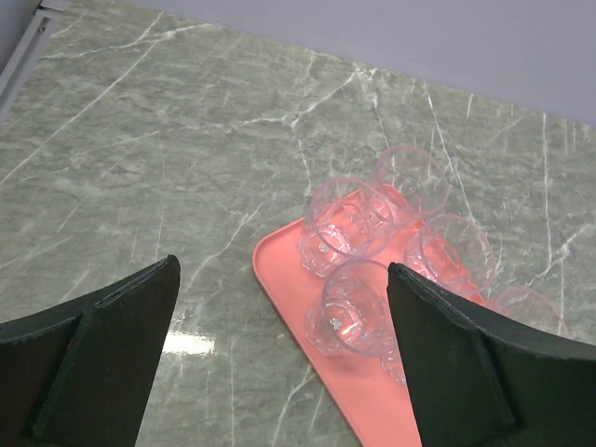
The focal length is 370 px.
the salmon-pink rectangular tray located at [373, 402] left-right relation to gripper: Right.
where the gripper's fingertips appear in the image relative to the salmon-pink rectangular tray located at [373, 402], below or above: Above.
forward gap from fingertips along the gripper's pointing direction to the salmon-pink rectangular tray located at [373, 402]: 14 mm.
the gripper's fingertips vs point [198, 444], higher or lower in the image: Higher.
